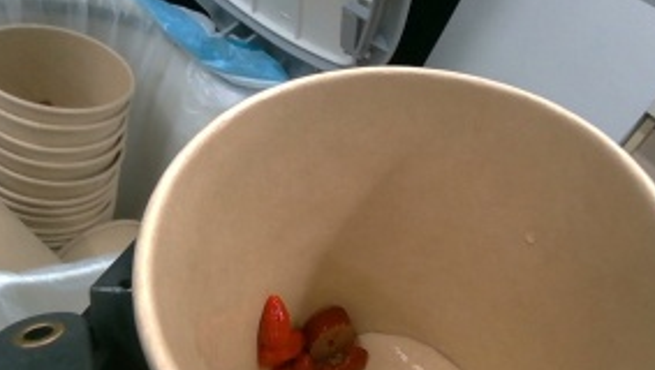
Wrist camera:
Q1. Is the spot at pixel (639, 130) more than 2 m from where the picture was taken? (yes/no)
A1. no

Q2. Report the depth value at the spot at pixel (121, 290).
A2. approx. 0.073 m

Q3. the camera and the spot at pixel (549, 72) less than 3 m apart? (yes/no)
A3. yes

